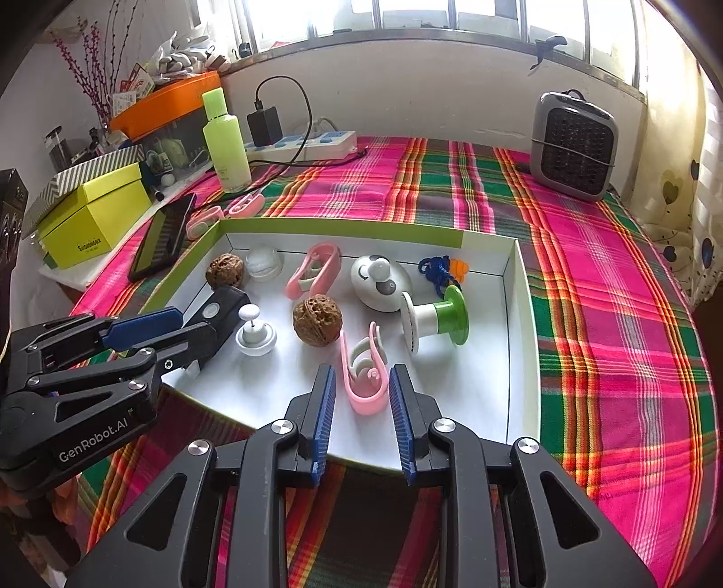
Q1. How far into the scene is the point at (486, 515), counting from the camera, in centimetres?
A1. ~4.3 cm.

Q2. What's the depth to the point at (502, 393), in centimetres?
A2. ~13.1 cm.

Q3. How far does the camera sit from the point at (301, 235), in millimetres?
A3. ~208 mm.

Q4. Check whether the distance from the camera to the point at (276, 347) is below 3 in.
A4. No.

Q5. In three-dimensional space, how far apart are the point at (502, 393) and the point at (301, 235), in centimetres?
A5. ~17.6 cm.

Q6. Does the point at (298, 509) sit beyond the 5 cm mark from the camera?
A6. Yes.

